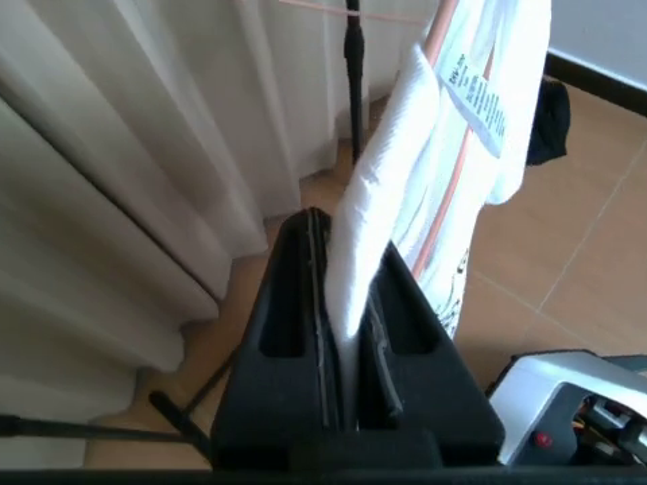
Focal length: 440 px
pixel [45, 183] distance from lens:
0.683 metres
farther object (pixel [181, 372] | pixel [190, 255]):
Pixel [181, 372]
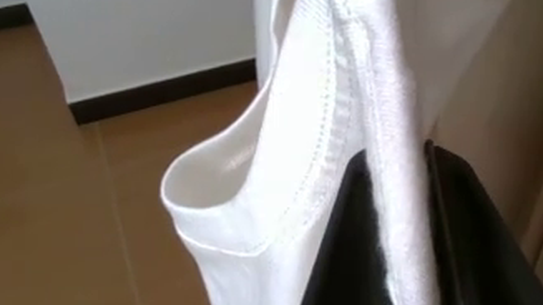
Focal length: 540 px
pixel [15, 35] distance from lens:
2.542 metres
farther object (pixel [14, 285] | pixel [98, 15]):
Pixel [98, 15]
